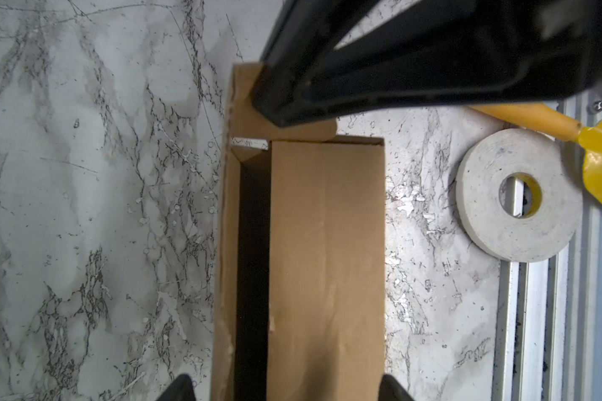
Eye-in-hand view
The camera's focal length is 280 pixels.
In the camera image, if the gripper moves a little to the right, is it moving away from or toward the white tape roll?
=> toward
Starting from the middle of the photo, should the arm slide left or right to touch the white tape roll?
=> right
